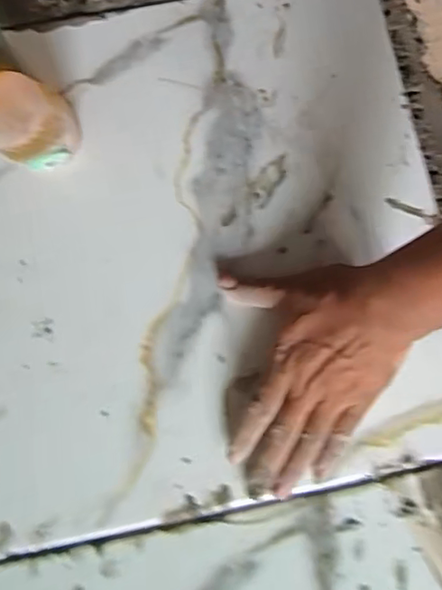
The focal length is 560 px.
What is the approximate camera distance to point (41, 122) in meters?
0.355

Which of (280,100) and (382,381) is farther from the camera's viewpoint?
(280,100)

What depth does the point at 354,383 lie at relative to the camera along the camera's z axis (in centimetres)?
39.1

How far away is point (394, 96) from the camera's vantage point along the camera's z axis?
431 millimetres

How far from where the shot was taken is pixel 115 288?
439 mm

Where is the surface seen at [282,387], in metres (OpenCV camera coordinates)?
(0.043, 0.059, 0.396)

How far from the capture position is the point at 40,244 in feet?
1.457

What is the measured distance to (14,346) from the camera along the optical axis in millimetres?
442

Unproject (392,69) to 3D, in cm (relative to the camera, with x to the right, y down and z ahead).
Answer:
(14.2, -18.7, 43.2)

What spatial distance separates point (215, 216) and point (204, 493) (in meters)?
0.199

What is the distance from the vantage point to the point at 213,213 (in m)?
0.437

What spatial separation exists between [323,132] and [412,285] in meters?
0.167

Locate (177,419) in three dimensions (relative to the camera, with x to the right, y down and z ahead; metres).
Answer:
(-0.030, 0.085, 0.432)

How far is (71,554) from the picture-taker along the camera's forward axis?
43.6cm

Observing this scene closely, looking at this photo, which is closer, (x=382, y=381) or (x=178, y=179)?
(x=382, y=381)

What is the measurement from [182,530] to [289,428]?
10.5 centimetres

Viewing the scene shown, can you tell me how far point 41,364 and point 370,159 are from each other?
29.4 centimetres

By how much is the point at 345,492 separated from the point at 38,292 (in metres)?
0.268

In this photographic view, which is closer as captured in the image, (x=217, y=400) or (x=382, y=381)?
(x=382, y=381)

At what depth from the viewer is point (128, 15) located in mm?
451

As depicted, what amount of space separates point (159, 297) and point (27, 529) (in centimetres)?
18.1
